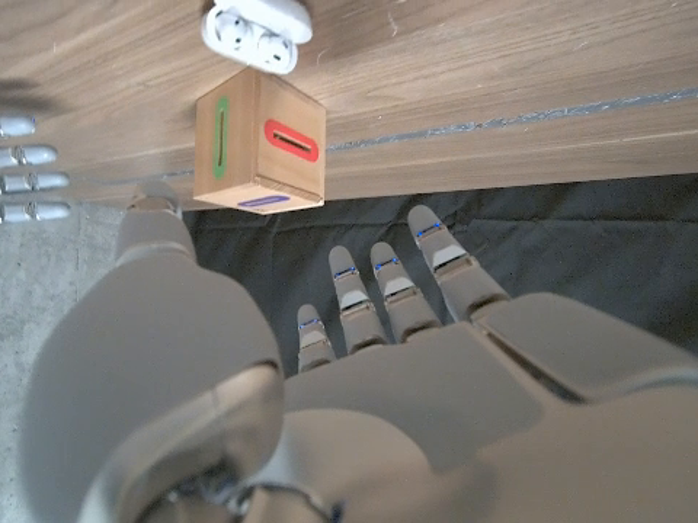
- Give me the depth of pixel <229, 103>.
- about 263 millimetres
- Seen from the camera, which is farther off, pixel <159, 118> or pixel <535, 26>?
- pixel <159, 118>
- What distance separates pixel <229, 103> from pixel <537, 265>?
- about 540 millimetres
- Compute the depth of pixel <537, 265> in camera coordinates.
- about 592 millimetres
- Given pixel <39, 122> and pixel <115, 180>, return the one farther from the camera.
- pixel <115, 180>
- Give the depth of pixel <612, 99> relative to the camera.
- about 320 millimetres
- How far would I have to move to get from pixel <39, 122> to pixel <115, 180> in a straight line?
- about 233 millimetres
